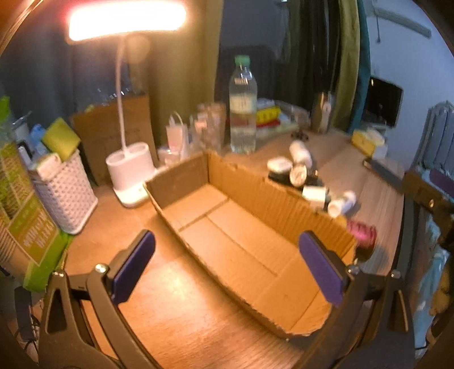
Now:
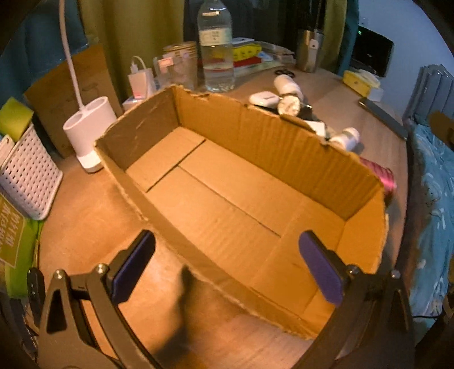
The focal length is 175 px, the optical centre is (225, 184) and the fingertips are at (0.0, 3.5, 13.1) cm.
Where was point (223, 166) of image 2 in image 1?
[240, 221]
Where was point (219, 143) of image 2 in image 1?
[239, 203]
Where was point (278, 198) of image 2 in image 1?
[279, 249]
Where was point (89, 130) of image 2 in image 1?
[129, 169]
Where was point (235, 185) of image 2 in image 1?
[248, 236]
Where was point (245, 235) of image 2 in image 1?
[250, 272]
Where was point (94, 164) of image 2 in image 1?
[132, 201]
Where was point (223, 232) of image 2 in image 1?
[235, 268]
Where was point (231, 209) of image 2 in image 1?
[243, 253]
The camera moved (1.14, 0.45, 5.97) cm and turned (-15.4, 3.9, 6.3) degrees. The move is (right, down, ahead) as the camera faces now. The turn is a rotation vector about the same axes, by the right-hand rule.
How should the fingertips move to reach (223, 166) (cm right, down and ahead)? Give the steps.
Match in image 1: (240, 221)
Lens distortion: small
With the camera's turn undone = (240, 221) rotated by (15.4, -3.9, -6.3) degrees = (229, 172)
Parallax in x = 229 - 223 = 6 px, too small to triangulate
Depth ≈ 20.0 cm
Right of the camera = (x - centre x) · depth / focal length = (223 - 225) · 20.0 / 175 = -0.2 cm
Down from the camera = (y - centre y) · depth / focal length = (166 - 184) · 20.0 / 175 = -2.1 cm
Offset = (right, down, depth) - fingertips = (-0.2, -2.1, 20.0) - (0.0, 3.5, 13.1) = (-0.2, -5.6, 6.9) cm
Between the fingers? no
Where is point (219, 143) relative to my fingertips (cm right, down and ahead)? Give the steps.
Match in image 1: (239, 203)
Lens distortion: too large to triangulate
Depth ≈ 21.5 cm
Right of the camera = (x - centre x) · depth / focal length = (219 - 225) · 21.5 / 175 = -0.7 cm
Down from the camera = (y - centre y) · depth / focal length = (143 - 184) · 21.5 / 175 = -5.0 cm
Offset = (right, down, depth) - fingertips = (-0.7, -5.0, 21.5) - (0.0, 3.5, 13.1) = (-0.7, -8.5, 8.4) cm
Between the fingers? no
